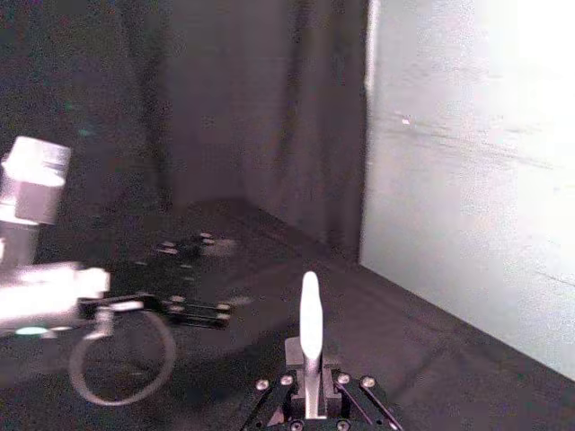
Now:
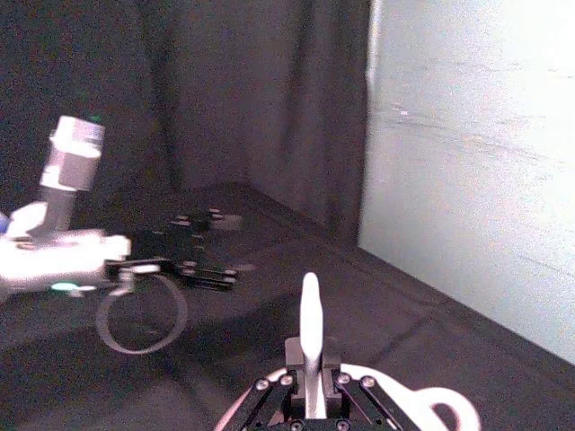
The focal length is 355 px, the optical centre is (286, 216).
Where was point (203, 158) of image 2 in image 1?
[196, 171]
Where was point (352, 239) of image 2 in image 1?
[354, 257]
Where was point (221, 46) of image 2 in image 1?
[213, 53]
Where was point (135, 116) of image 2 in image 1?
[122, 128]
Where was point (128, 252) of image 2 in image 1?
[106, 288]
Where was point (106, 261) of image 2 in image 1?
[80, 300]
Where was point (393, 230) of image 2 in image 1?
[397, 243]
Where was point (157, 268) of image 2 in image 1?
[140, 305]
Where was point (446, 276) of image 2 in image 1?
[453, 291]
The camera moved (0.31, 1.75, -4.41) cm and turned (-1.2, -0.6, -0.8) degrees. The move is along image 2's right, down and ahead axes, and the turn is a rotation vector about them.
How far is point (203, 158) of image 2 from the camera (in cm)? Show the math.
Same point in image 1: (196, 171)
Lens distortion: small
With the camera's turn undone = (196, 171) rotated by (1.2, 0.6, 0.8) degrees = (200, 162)
Disparity in y = 162 − 158 = 4 px, too small to triangulate
Estimated depth ≈ 84.9 cm
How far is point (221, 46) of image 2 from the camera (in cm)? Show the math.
Same point in image 1: (213, 53)
Lens distortion: small
With the camera's turn undone = (213, 53) rotated by (1.2, 0.6, 0.8) degrees = (219, 43)
Disparity in y = 43 − 46 = -3 px, too small to triangulate
Estimated depth ≈ 75.2 cm
